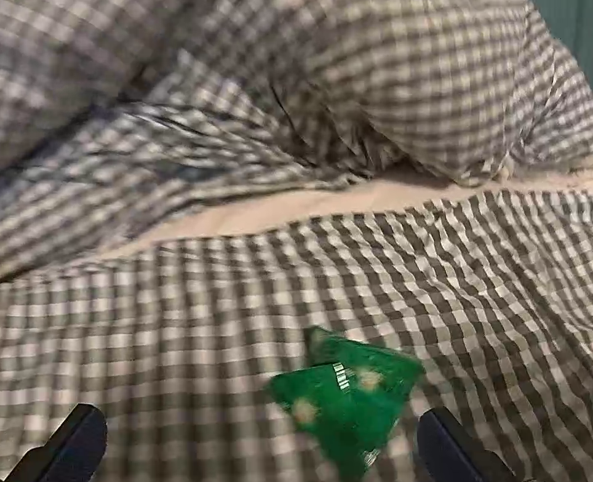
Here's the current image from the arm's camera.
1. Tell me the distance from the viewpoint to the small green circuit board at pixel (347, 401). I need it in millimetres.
168 millimetres
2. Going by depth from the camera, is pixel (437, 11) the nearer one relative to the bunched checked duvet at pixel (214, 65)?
yes
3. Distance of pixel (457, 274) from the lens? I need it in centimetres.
27.8 centimetres
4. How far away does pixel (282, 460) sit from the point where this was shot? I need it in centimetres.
16.7 centimetres
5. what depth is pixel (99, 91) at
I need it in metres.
0.256 metres
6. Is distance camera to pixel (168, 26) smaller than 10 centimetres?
no
